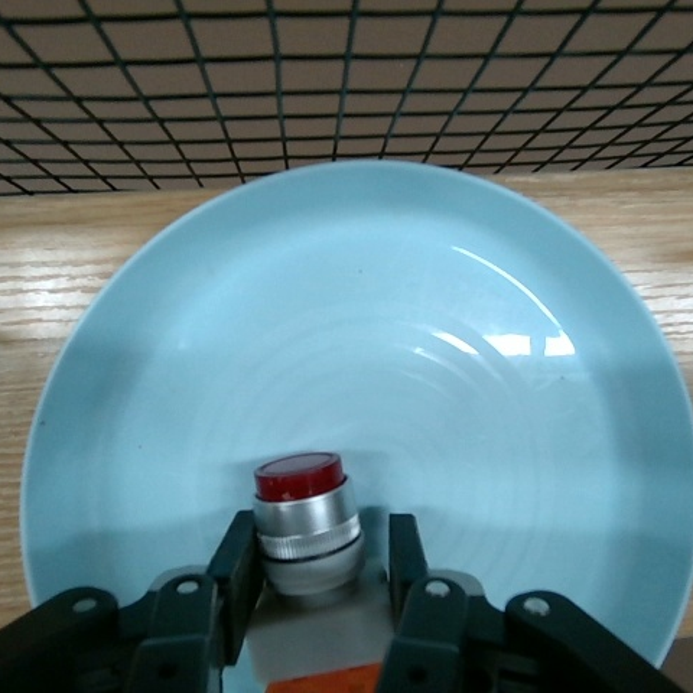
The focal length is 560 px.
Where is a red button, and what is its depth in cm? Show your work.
Location: (295, 477)
Edge pixels: (256, 484), (342, 469)
Size in the image = √((342 − 256)² + (484 − 469)²) = 87 px
Physical size ≈ 2.3 cm
Depth = focal length × physical size / size in the image = 560 × 2.3 / 87 = 14.8 cm
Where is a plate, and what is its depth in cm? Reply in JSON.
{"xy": [402, 318], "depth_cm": 16.4}
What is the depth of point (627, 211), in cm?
17.7
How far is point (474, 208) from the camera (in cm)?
15.5
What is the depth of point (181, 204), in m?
0.162
